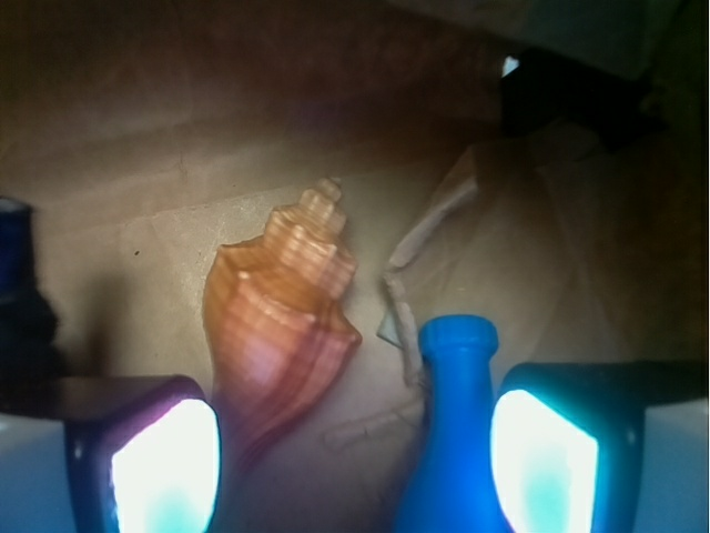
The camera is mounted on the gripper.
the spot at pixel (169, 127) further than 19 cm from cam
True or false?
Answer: False
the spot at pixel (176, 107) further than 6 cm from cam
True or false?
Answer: True
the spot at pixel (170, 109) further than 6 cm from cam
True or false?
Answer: True
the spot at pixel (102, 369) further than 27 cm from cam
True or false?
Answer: False
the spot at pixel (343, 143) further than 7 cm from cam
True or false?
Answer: True
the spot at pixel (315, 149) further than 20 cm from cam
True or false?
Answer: False
